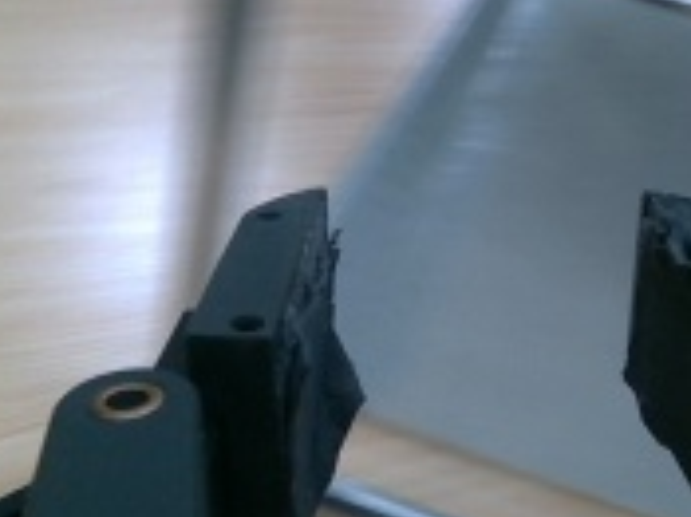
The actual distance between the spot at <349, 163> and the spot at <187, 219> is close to 7.0 centimeters.
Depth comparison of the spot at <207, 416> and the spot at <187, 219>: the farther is the spot at <187, 219>.
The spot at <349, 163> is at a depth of 30.7 centimeters.
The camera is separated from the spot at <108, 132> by 29.5 centimeters.
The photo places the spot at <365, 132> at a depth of 32.8 centimeters.
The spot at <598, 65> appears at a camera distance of 43.7 centimeters.
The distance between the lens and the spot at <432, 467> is 20.1 centimeters.
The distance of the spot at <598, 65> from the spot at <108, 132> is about 26.1 centimeters.
